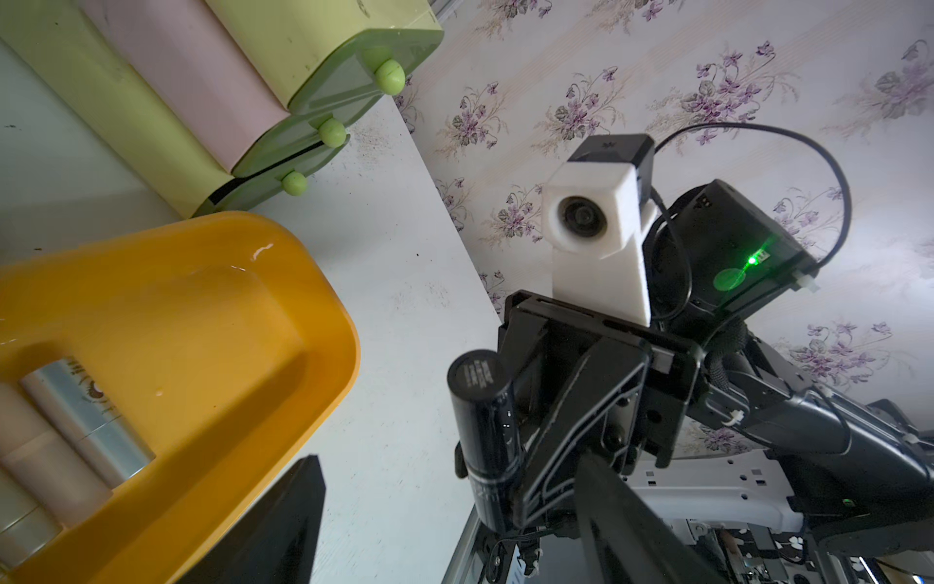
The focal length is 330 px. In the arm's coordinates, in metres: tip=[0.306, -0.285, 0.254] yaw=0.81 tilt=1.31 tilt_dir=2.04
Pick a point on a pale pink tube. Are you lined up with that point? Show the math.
Pale pink tube: pixel (170, 37)
Where the gripper would land if lowered vertically: (179, 523)
Error right in the image: about -0.140 m
Error up in the image: about 0.211 m
Image right, in the arm's axes = (cos(yaw), sin(yaw)) = (cos(0.81), sin(0.81)) = (0.689, 0.724)
Image up, in the arm's axes = (-sin(yaw), cos(yaw)) = (-0.724, 0.689)
Move = error right * image right + error up * image up = -0.140 * (0.689, 0.724) + 0.211 * (-0.724, 0.689) = (-0.249, 0.044) m
New position = tip + move = (0.306, -0.285) + (-0.249, 0.044) = (0.057, -0.241) m
Distance to move = sqrt((-0.249)^2 + 0.044^2) = 0.253 m
Lined up (within 0.02 m)? 0.253 >= 0.02, so no
